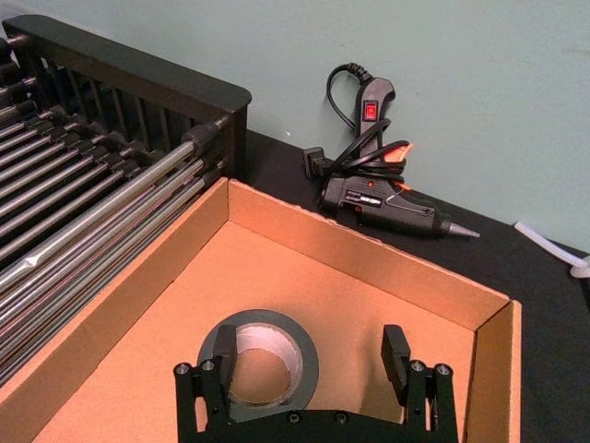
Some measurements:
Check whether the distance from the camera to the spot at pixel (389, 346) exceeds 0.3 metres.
No.
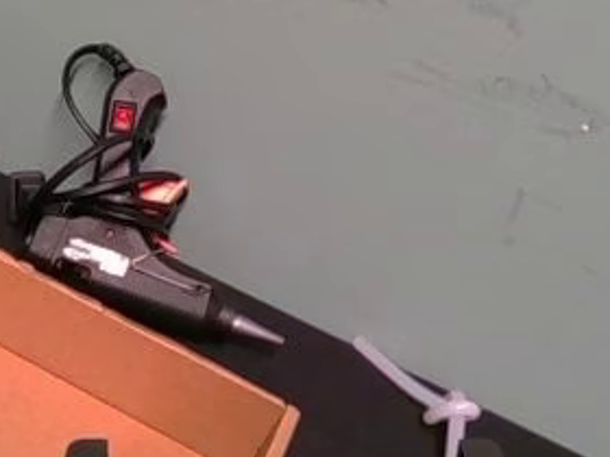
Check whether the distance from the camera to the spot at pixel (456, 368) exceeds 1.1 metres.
No.
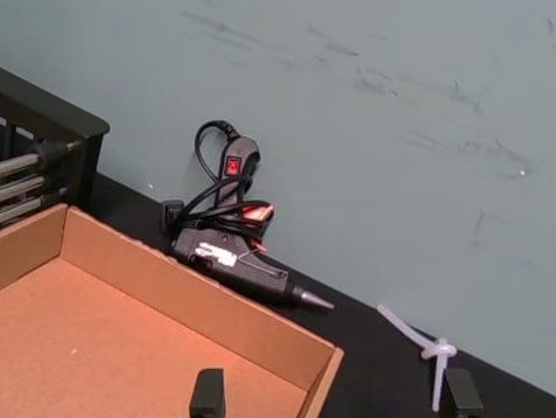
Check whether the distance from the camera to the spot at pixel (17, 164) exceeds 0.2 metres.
Yes.
